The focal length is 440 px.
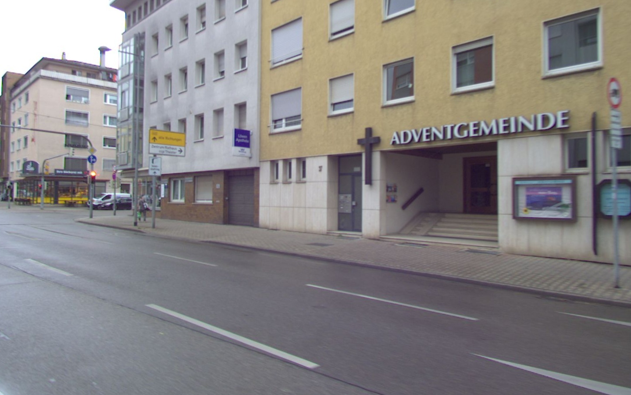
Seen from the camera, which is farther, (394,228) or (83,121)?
(83,121)

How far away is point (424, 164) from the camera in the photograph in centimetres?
1780

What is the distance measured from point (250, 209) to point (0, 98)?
63.5 metres

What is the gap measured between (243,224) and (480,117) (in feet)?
40.6

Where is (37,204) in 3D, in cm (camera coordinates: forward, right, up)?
(4998, -3350, -90)

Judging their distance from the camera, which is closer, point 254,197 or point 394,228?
point 394,228

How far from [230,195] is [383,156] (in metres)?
9.63

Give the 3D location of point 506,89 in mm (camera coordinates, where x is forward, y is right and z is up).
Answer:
(12370, 5180, 2870)

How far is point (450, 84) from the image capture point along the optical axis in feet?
44.3

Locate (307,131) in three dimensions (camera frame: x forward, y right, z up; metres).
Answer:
(17.65, -0.34, 2.60)

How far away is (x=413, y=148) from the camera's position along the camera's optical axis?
14.6 metres

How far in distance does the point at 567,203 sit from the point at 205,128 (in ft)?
55.7

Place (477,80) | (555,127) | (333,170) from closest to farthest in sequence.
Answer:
(555,127) < (477,80) < (333,170)

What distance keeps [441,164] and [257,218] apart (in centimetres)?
832

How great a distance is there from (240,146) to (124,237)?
6.23 meters

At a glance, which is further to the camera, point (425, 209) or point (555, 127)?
point (425, 209)

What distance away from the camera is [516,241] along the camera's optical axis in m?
12.2

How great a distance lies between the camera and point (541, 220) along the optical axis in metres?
11.8

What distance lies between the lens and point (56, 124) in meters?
50.0

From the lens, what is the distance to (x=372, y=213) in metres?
15.5

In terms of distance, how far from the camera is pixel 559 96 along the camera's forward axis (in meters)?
11.5

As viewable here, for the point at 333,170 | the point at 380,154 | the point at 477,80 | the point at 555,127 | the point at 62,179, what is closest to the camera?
the point at 555,127

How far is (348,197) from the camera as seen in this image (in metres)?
17.1
